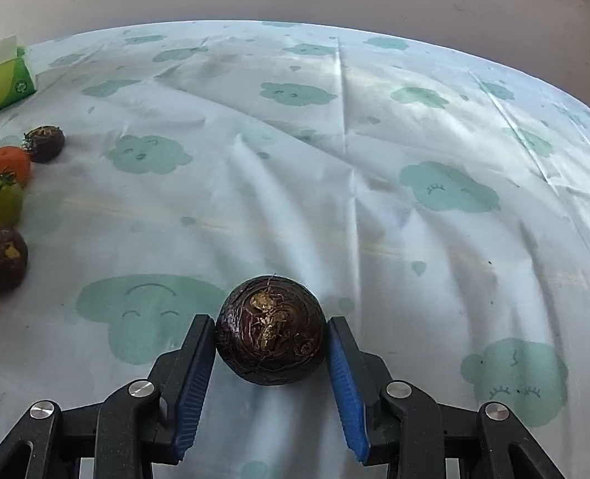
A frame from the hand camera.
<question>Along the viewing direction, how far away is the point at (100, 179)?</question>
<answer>18.8 cm</answer>
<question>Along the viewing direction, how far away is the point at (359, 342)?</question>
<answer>13.1 cm</answer>
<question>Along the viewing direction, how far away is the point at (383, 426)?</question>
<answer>7.0 cm</answer>
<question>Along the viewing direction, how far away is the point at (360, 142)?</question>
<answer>22.3 cm</answer>
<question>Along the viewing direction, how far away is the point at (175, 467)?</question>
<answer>9.5 cm</answer>
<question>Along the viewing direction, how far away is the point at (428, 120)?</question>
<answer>25.9 cm</answer>
